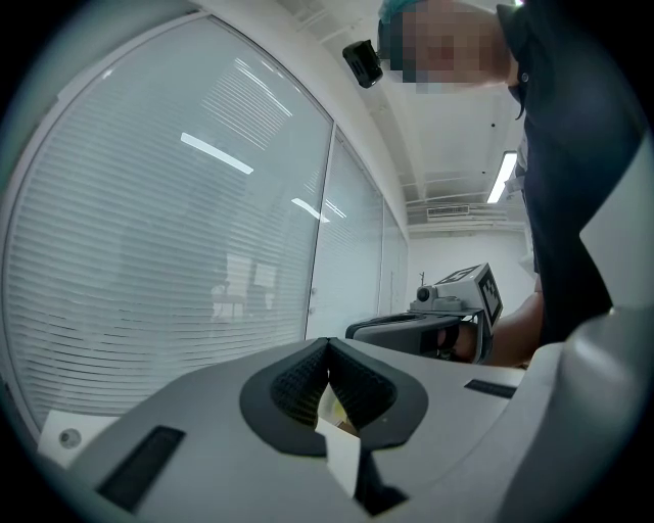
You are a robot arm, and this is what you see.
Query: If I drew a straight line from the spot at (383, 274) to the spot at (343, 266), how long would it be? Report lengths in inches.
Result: 31
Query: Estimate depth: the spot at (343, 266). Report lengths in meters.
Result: 0.92
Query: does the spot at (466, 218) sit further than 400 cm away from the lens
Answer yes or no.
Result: No
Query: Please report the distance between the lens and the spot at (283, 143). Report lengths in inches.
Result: 21
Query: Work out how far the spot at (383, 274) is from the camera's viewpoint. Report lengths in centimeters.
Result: 154
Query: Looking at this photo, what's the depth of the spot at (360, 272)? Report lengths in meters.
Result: 1.10
